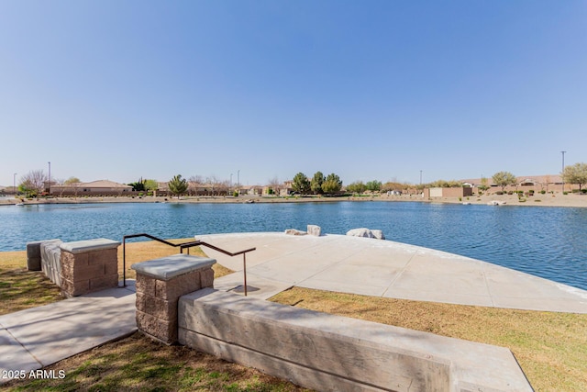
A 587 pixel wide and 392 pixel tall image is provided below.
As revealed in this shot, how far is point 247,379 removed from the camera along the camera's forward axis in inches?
100

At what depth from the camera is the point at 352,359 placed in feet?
7.20

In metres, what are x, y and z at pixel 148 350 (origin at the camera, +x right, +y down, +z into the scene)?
(-1.62, 1.72, 3.07)

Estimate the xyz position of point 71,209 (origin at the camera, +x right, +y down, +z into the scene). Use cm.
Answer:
(-3760, 234, 4681)

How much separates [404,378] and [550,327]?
11.4ft

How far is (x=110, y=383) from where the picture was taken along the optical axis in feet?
8.15

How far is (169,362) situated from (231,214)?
35.7 metres

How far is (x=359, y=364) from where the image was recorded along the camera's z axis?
2170 millimetres

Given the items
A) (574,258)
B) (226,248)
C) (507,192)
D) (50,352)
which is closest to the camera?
(50,352)

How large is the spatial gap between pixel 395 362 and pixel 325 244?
331 inches

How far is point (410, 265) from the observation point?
738 cm

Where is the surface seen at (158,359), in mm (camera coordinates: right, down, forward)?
(-1419, 1713, 2893)

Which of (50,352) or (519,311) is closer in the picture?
(50,352)

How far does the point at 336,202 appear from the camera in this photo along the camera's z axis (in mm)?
77250

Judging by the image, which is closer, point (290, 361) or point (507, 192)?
point (290, 361)

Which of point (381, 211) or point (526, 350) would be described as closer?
point (526, 350)

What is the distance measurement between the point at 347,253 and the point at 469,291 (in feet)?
12.5

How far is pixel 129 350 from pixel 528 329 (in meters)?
5.17

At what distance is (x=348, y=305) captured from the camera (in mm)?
4672

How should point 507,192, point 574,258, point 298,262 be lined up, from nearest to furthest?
point 298,262, point 574,258, point 507,192

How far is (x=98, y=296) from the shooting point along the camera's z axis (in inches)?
182

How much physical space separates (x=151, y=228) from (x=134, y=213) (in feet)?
61.5

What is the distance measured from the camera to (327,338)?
2277 mm
